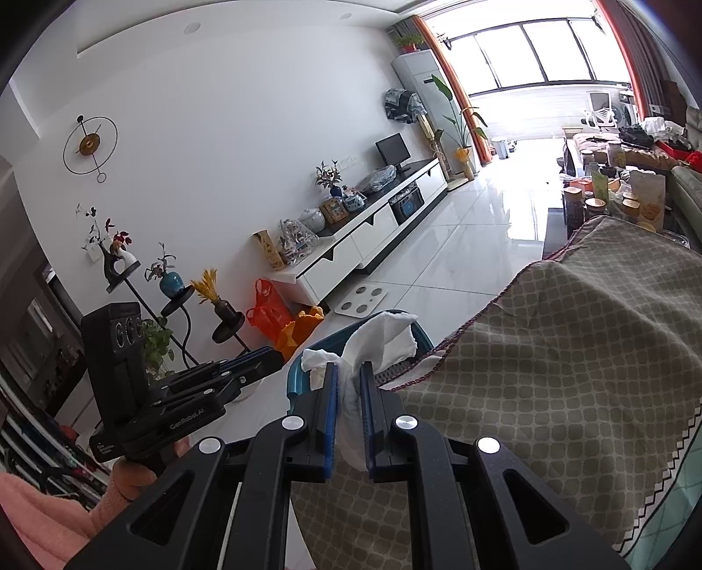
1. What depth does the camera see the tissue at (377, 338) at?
about 0.127 m
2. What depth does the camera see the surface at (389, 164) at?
about 2.275 m
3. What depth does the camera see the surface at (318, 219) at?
about 1.815 m
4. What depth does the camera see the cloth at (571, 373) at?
about 0.137 m
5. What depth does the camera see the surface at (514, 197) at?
about 1.896 m
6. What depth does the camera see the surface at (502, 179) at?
about 2.282 m
